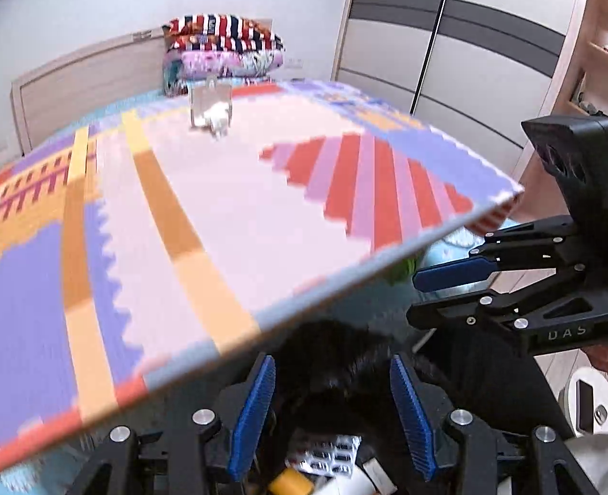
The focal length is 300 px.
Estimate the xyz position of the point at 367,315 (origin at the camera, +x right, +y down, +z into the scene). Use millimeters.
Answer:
(109, 117, 489)

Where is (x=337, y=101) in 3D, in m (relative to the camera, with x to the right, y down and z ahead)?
(0.056, -0.275, 0.502)

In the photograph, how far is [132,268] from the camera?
7.16 inches

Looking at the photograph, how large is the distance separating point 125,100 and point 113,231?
1.889 m

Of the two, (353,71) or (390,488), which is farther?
(353,71)

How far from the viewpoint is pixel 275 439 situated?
32.7cm

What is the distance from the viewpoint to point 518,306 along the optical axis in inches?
4.49

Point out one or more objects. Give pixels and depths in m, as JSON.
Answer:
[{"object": "crinkled black plastic bag", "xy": [344, 358], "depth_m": 0.253}, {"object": "colourful foam puzzle mat", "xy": [210, 228], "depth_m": 0.217}, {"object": "small yellow cylinder", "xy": [291, 487], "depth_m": 0.260}]

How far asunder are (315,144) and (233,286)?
0.229 metres

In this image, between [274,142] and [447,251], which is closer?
[274,142]

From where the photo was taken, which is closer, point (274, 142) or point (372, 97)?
point (274, 142)

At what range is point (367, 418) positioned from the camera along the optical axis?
1.178 feet

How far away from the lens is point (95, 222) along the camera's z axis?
21.3cm

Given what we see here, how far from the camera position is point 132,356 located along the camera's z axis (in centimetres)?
13.6

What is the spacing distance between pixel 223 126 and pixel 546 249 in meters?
0.357

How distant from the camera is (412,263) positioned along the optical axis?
1.749 feet

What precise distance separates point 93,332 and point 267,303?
115 mm

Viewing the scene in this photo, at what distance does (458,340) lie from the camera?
1.258ft
